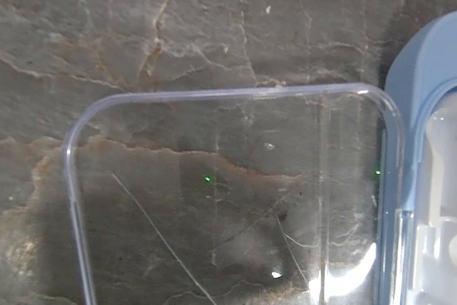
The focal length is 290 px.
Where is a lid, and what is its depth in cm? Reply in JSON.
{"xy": [233, 192], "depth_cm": 10.0}
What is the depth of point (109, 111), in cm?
8.5
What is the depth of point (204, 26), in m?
0.088
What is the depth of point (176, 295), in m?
0.101
